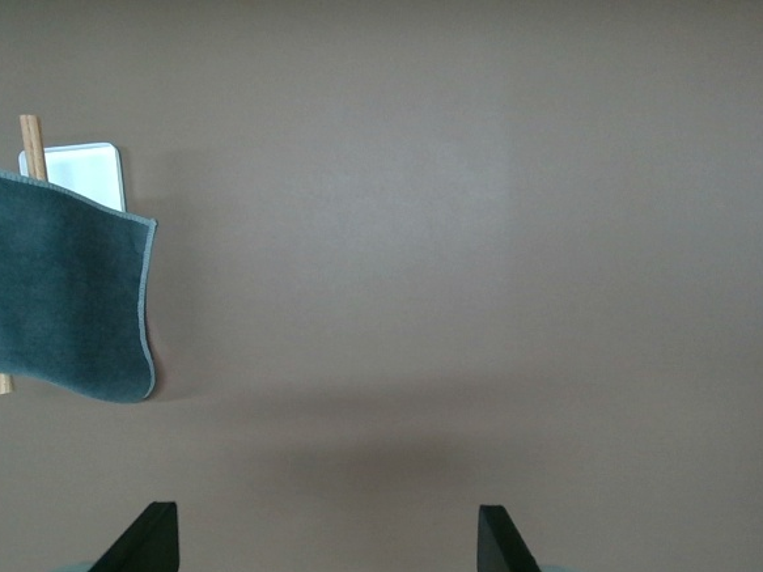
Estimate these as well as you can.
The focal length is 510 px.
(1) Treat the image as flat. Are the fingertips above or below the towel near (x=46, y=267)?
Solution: below
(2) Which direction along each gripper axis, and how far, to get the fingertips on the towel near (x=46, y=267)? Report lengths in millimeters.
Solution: left 275, up 83 and forward 297
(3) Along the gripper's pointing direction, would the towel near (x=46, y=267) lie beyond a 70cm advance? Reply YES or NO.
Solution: NO
